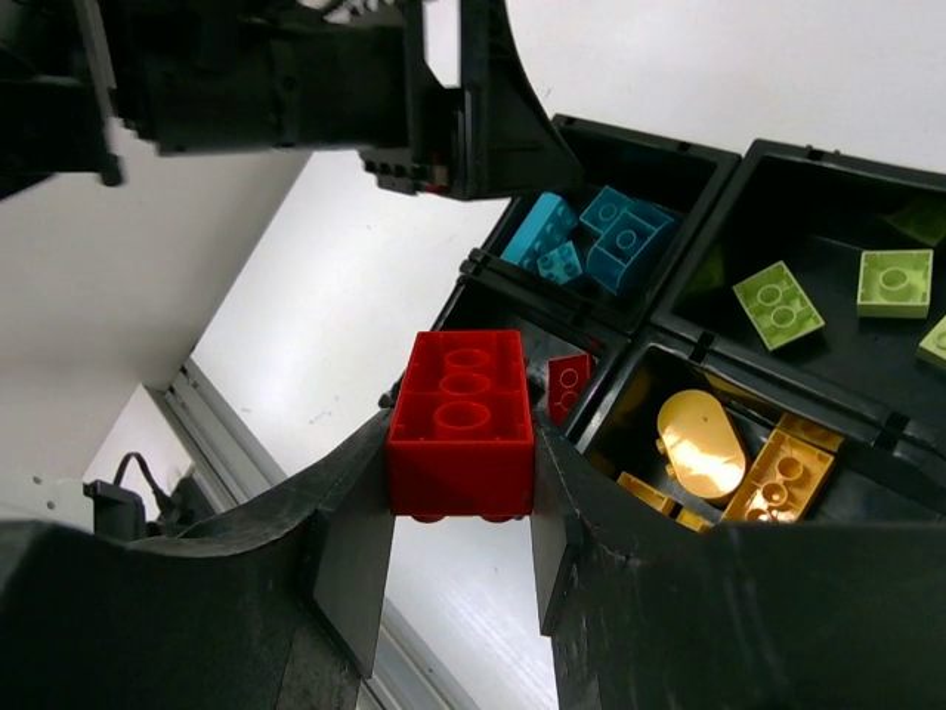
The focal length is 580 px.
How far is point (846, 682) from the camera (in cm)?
2.9
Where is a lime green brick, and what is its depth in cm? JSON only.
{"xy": [784, 314], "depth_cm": 33.4}
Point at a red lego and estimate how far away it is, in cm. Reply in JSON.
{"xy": [461, 440], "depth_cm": 12.7}
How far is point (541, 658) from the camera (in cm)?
36.8
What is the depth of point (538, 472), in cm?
11.2
